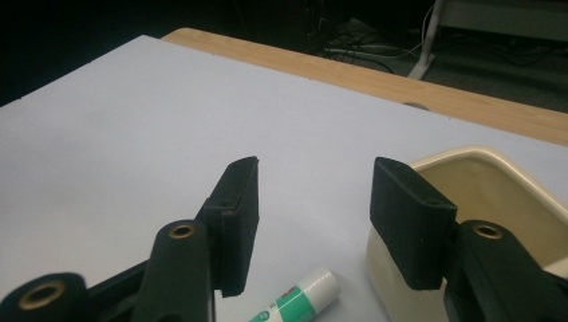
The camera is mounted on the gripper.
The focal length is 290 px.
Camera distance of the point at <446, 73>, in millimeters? Somewhere near 1644 millimeters.
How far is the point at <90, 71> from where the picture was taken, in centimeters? Close to 50.4 centimeters.
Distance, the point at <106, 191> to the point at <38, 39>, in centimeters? Estimated: 99.8 centimeters.
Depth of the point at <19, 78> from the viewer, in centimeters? Approximately 95.6 centimeters.
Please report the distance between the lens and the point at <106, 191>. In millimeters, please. About 317 millimeters from the camera.
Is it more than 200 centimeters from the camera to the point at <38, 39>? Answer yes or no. No
